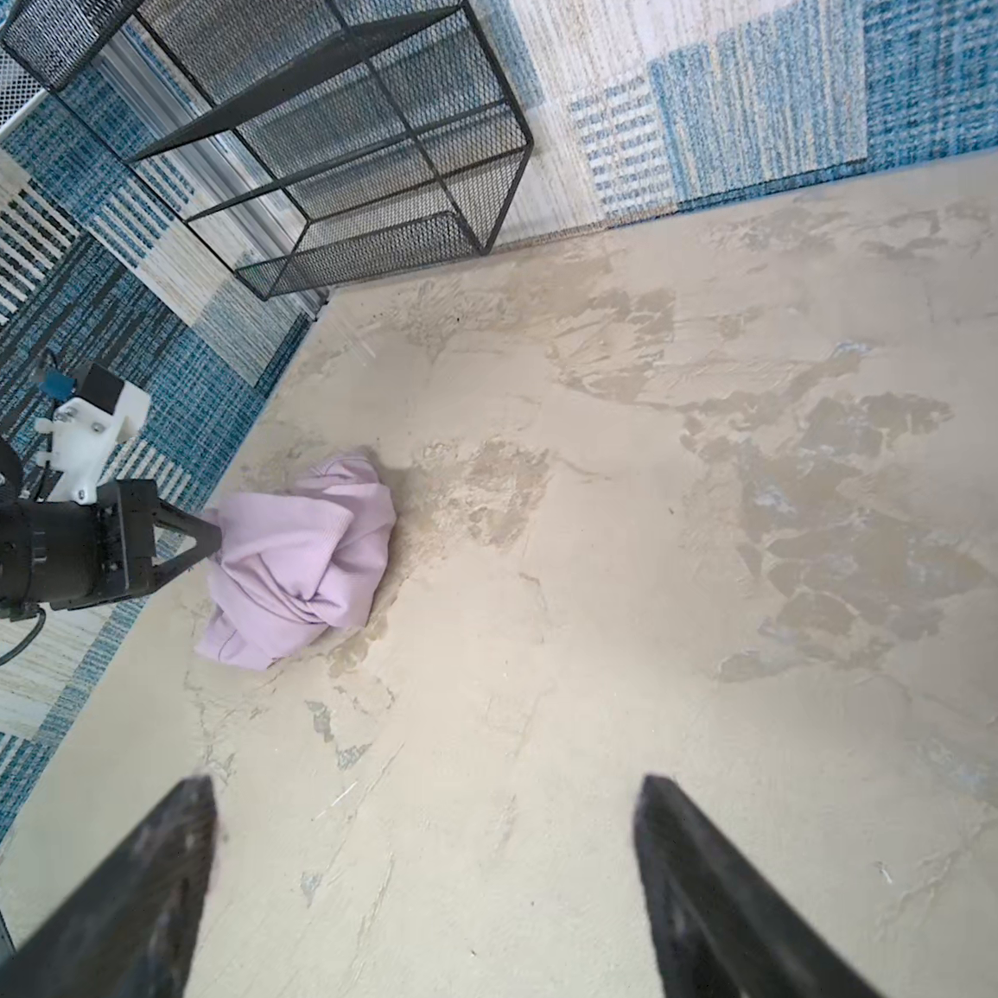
If the hand keeps moving straight where it points, how far until the fingertips are level with the cloth at column 297, row 566? Report lengths in mm. Answer in JSON.
Answer: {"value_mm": 294}
By how much, and which way, is the cloth at column 297, row 566 off to the side of the gripper? Report lengths in mm. Answer in JSON. Count right as positive.
Answer: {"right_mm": -88}
